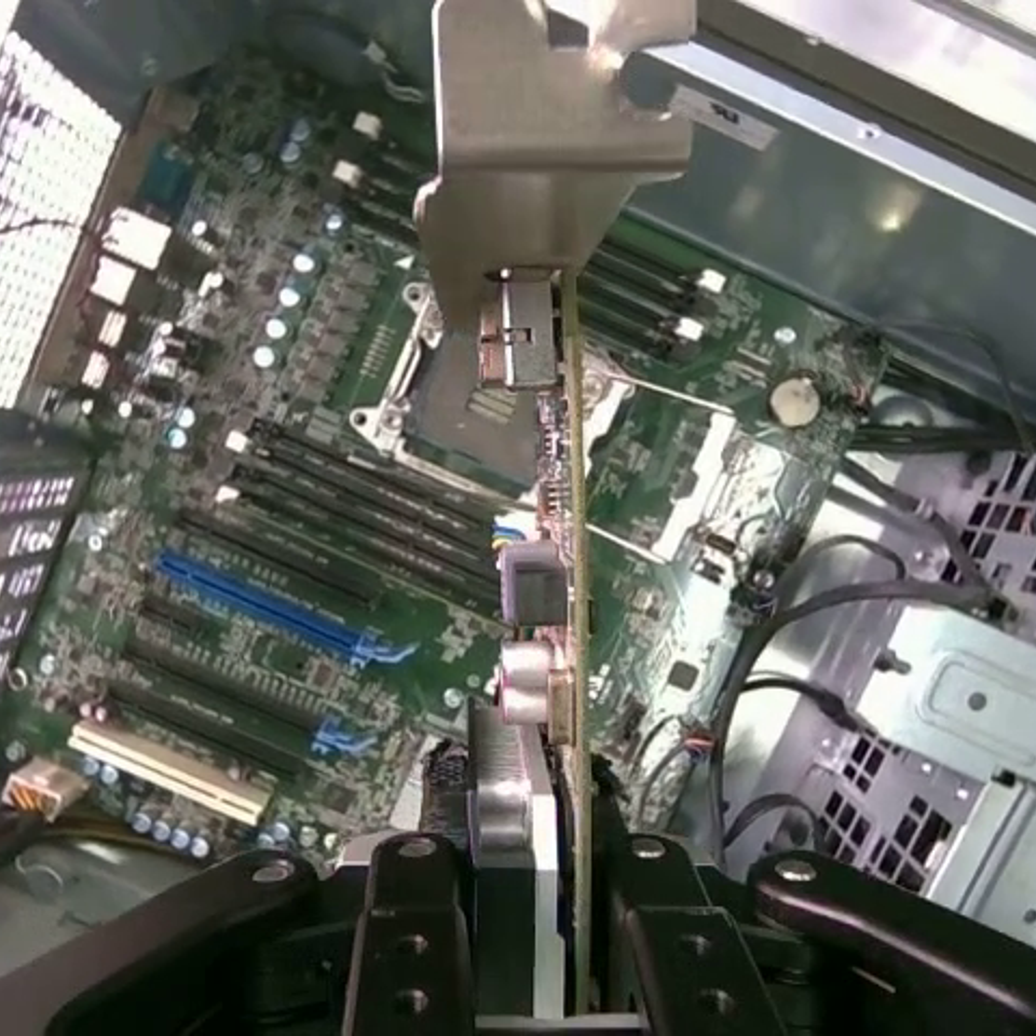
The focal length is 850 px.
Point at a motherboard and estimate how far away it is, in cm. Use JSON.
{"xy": [268, 624], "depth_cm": 36.0}
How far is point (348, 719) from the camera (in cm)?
36.3
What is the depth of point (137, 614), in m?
0.361
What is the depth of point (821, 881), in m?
0.099
